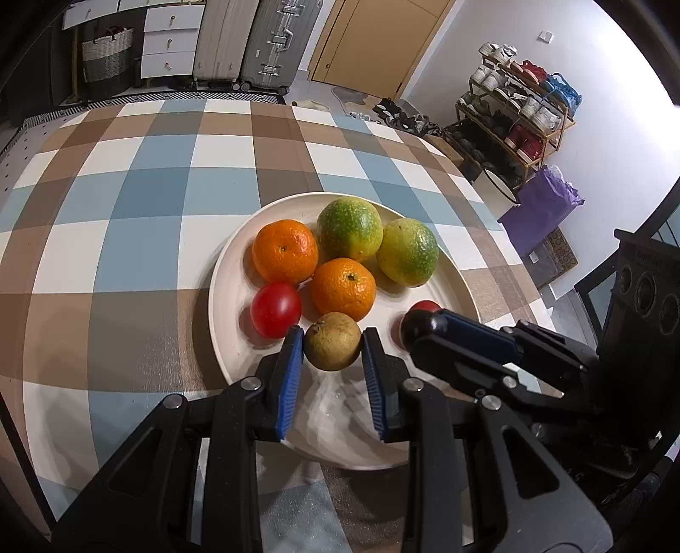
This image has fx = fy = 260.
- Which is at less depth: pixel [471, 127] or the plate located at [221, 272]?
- the plate located at [221, 272]
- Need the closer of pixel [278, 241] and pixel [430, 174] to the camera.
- pixel [278, 241]
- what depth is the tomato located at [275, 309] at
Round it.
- 0.14 metres
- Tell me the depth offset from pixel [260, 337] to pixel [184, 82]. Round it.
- 0.99 metres
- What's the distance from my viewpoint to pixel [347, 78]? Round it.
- 1.90 metres
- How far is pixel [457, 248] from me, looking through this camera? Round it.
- 0.29 metres
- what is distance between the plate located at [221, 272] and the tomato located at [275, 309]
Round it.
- 0.04 metres
